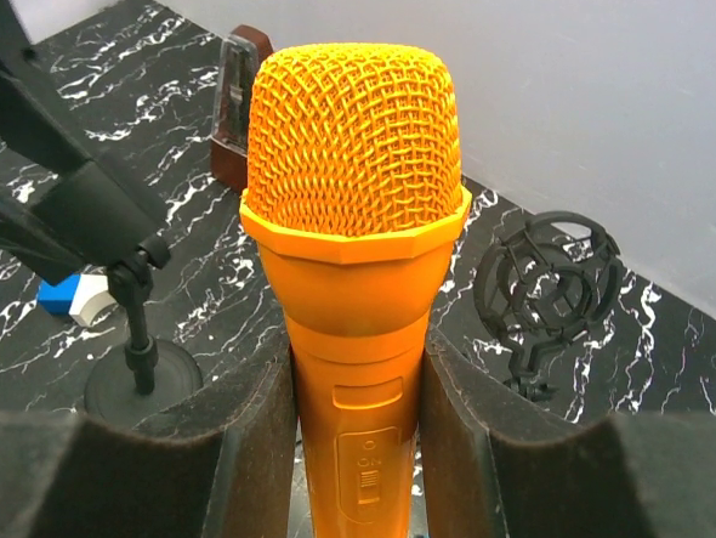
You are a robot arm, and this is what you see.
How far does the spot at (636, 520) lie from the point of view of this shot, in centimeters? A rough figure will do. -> Roughly 4 centimeters.
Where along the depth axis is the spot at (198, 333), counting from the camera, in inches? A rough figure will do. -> Roughly 21 inches.
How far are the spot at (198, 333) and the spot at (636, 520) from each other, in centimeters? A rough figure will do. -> Roughly 54 centimeters.
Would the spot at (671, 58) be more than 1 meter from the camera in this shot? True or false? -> False.
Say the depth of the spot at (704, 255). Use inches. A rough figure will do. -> Roughly 23 inches.
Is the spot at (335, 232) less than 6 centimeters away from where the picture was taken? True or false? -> False.
